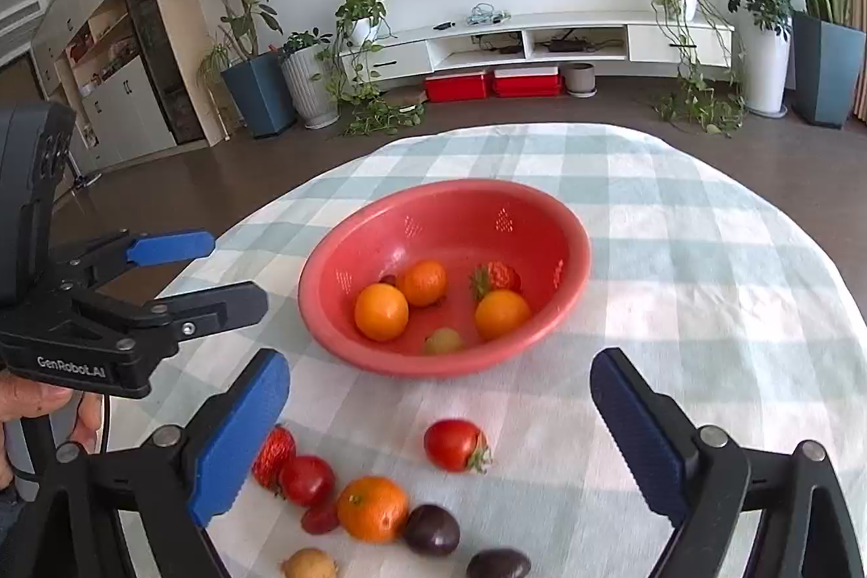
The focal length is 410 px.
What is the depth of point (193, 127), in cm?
269.7
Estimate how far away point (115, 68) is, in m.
2.591
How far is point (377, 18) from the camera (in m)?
1.938
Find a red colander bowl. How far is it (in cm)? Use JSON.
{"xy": [332, 324], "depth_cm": 22.9}
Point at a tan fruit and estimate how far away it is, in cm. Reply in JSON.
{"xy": [310, 570], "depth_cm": 13.8}
